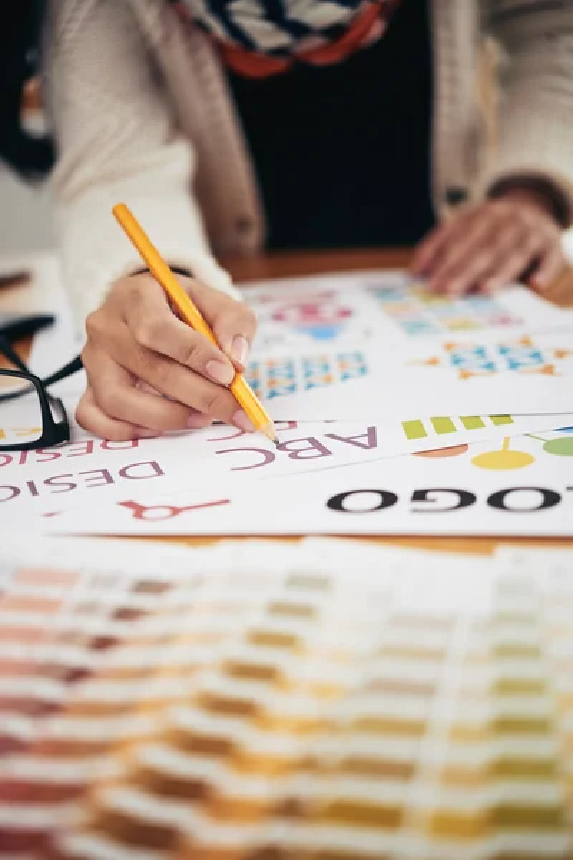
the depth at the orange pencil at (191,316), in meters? 0.62 meters
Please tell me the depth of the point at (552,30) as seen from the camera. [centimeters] 90 centimeters
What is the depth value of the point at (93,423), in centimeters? 61 centimeters
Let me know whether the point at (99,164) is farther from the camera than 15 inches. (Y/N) Y
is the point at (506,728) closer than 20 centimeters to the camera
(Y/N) N
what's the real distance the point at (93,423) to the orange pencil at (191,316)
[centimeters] 8 centimeters
